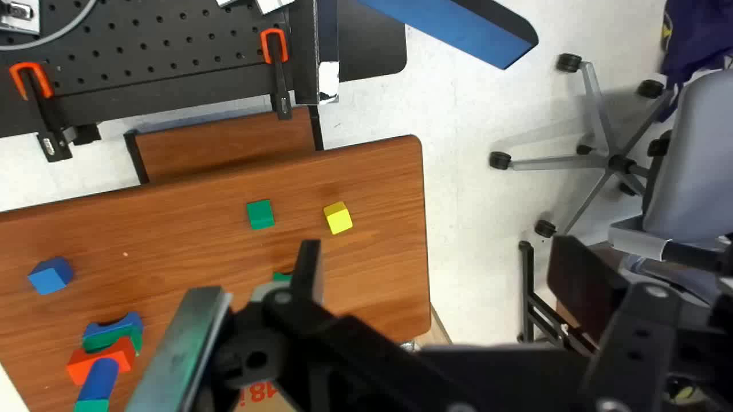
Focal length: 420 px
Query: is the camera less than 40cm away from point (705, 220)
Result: no
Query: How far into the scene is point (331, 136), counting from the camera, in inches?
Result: about 49.9in
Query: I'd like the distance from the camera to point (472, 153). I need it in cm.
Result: about 140.0cm
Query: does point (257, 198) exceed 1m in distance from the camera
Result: no
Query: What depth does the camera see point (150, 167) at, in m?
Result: about 1.060m
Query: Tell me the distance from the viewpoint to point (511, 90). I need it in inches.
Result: about 53.1in
